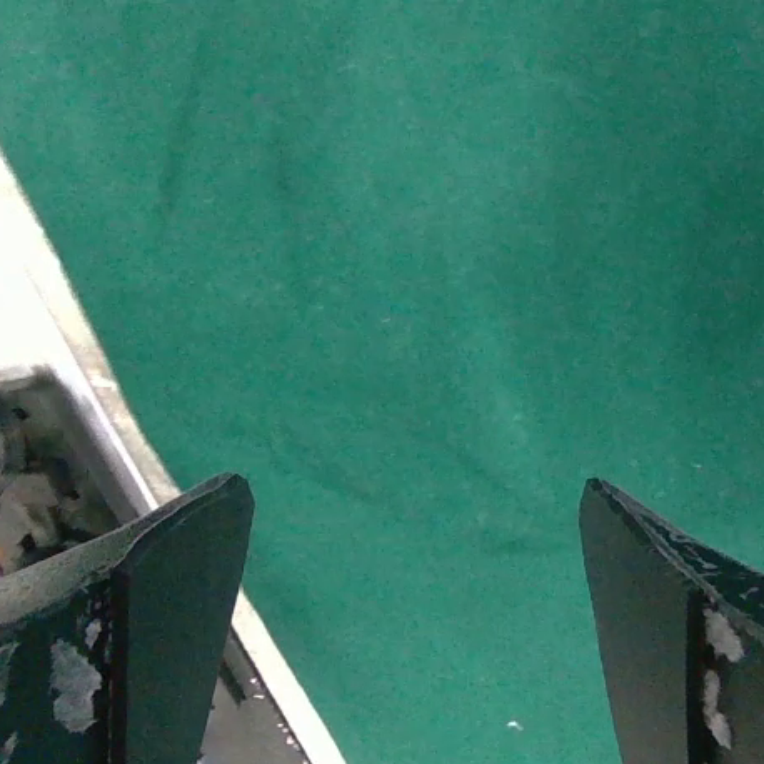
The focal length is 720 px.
fingertip-to-green cloth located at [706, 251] distance:
127 mm
